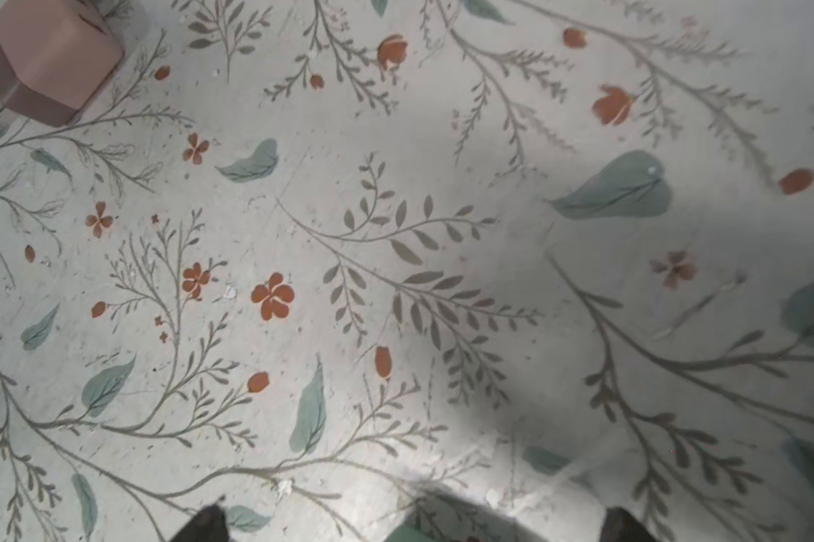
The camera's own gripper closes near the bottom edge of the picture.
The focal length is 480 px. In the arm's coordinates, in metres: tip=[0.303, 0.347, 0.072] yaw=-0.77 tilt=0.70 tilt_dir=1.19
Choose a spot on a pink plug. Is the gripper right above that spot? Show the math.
Pink plug: pixel (49, 52)
Spot straight below the gripper: (467, 464)
Offset right in the image ≈ -0.158 m
Offset up in the image ≈ 0.143 m
Image right, in the arm's axes = (cos(yaw), sin(yaw)) = (cos(-0.77), sin(-0.77)) = (0.718, -0.696)
Image up, in the arm's axes = (-sin(yaw), cos(yaw)) = (0.696, 0.718)
Move = offset right * image right + offset up * image up = -0.158 * (0.718, -0.696) + 0.143 * (0.696, 0.718) = (-0.014, 0.213) m
Target = tip + move = (0.303, 0.347) + (-0.014, 0.213) = (0.289, 0.560) m
Length of the move = sqrt((-0.014)^2 + 0.213^2) = 0.213 m
Lined up (within 0.02 m)? 0.213 >= 0.02, so no
